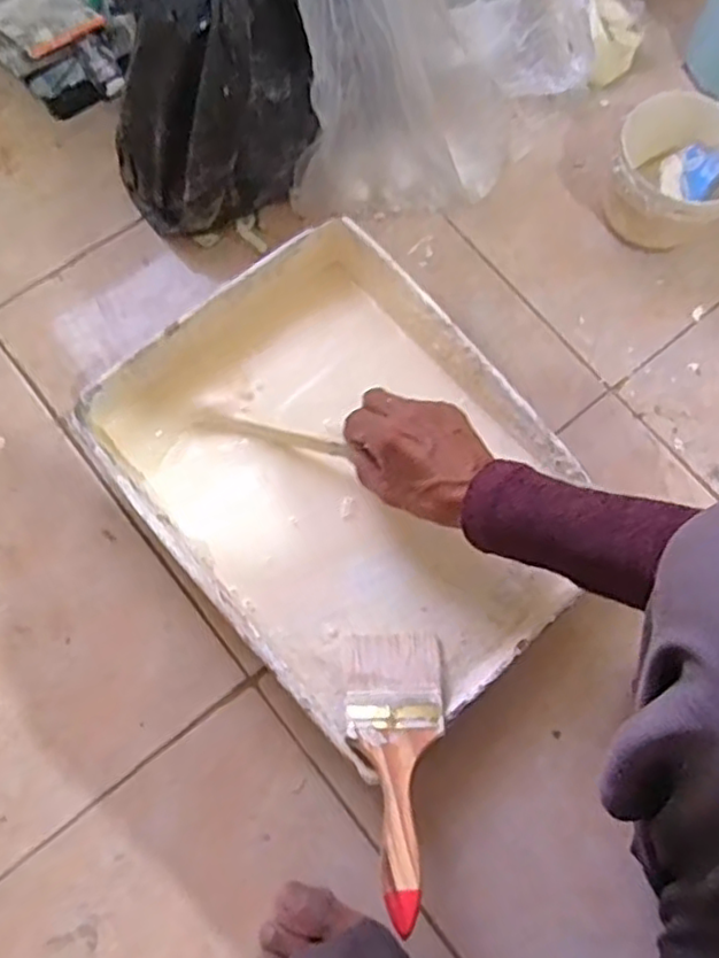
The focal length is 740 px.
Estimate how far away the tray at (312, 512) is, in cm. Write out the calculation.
Edge pixels: (201, 302), (511, 663)
Real size: about 37.3 cm
Size in pixels = sqrt((511 - 201)^2 + (663 - 302)^2) = 476 px
Depth = focal length * real size / size in pixels = 740 * 37.3 / 476 = 58.0 cm
